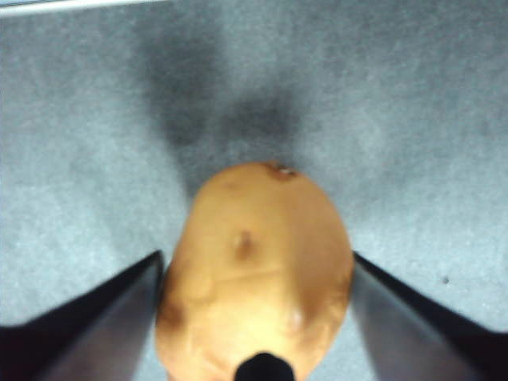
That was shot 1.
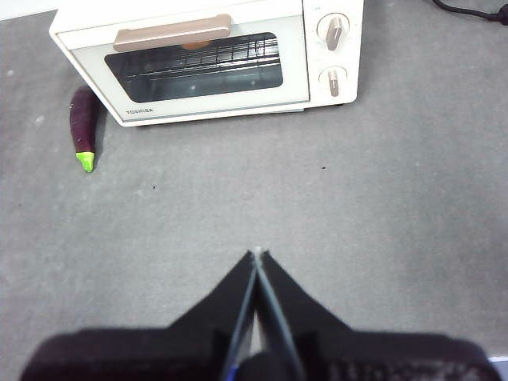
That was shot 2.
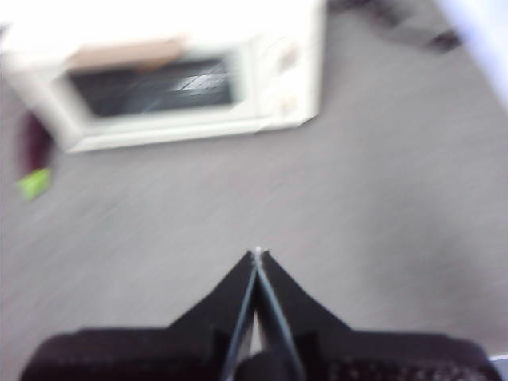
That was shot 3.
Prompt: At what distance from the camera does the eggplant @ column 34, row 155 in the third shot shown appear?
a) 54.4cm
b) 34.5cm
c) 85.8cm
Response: a

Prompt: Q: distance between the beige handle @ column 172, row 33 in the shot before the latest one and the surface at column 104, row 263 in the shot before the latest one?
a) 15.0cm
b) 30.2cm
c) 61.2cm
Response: b

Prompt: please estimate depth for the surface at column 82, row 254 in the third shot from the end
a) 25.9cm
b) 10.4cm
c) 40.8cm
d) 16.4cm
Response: d

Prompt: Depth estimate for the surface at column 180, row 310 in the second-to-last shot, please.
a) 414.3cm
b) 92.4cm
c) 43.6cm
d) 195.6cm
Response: c

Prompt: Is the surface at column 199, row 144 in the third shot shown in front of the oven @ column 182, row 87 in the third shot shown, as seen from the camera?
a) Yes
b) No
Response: b

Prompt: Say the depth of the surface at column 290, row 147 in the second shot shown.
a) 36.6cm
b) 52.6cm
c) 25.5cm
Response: b

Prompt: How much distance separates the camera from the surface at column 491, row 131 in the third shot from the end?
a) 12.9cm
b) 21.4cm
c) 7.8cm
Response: a

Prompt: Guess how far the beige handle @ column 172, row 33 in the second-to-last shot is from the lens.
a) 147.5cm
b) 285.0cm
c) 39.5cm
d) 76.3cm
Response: c

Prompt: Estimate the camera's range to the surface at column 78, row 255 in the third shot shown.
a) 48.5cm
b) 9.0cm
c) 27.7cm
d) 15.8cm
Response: a

